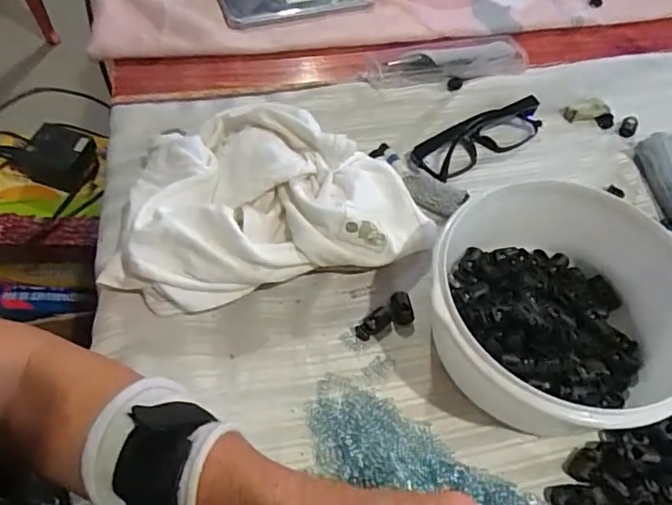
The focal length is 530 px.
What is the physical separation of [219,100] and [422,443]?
1.219 feet

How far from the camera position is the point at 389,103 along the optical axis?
503mm

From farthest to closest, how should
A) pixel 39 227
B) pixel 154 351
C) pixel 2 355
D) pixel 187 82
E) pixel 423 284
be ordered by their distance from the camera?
pixel 39 227, pixel 187 82, pixel 423 284, pixel 154 351, pixel 2 355

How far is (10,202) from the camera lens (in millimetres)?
765

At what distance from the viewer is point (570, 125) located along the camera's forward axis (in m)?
0.51

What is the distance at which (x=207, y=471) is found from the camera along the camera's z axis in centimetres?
24.7

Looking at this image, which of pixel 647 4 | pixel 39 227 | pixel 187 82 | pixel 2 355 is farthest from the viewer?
pixel 39 227

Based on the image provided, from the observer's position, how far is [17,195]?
0.77m

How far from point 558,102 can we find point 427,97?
12.8 cm

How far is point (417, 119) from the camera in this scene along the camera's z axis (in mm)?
496

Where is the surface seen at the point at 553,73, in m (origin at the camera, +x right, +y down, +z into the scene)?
(0.218, -0.179, 0.536)

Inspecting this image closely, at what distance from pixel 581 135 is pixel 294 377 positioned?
1.168ft

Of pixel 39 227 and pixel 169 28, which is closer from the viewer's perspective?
pixel 169 28

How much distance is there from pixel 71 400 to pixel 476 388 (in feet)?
0.80

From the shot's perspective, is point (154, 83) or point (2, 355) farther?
point (154, 83)

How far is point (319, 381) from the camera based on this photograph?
352 mm

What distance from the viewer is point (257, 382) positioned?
13.78 inches

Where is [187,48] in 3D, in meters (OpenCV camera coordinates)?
(-0.154, -0.212, 0.554)

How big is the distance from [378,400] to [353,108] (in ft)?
0.90

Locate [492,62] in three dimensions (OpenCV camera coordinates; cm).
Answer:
(15.6, -19.0, 53.3)

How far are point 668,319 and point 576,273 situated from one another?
6.7 centimetres

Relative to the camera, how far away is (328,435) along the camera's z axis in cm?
32.9
